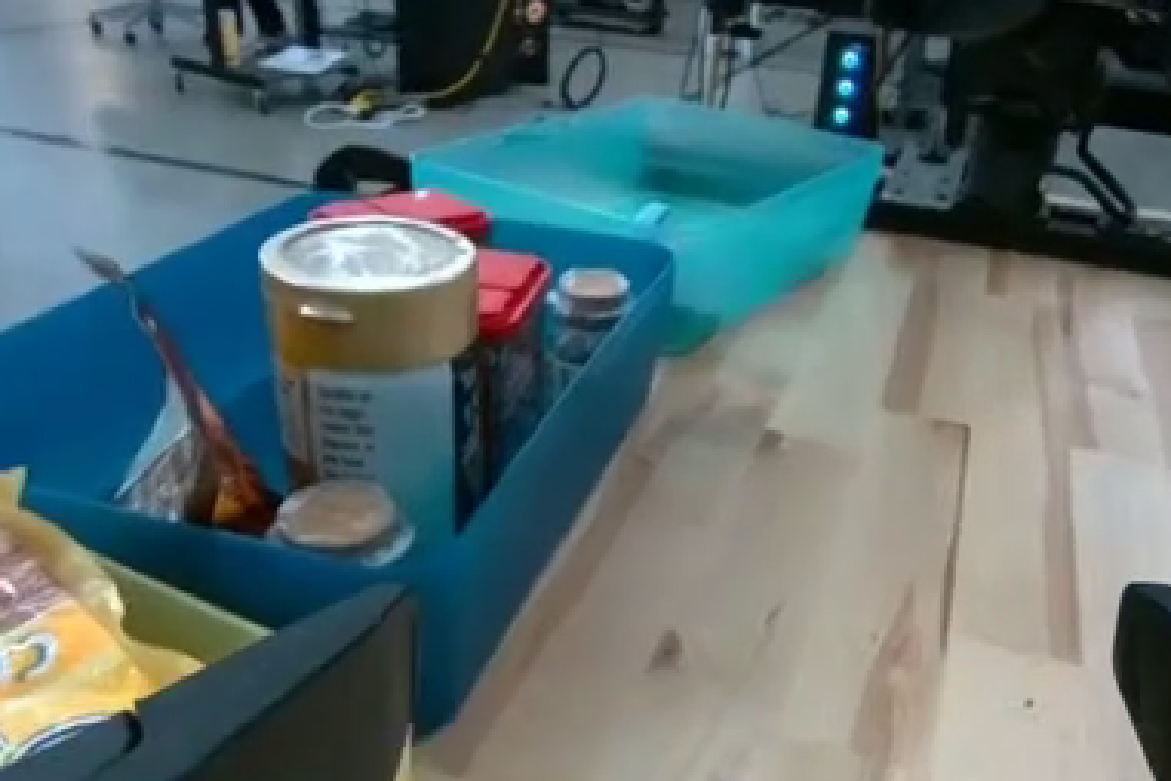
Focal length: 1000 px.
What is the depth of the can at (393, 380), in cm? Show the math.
True span ≈ 5.5 cm
Opposite edges: (278, 384), (477, 378)
Apparent span = sqrt((477 - 278)^2 + (384 - 378)^2) = 199 px
Distance from the camera = focal length * true span / apparent span = 1000 * 5.5 / 199 = 27.6 cm
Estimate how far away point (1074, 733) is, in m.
0.29
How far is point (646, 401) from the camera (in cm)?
45.5
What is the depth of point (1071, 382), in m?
0.51
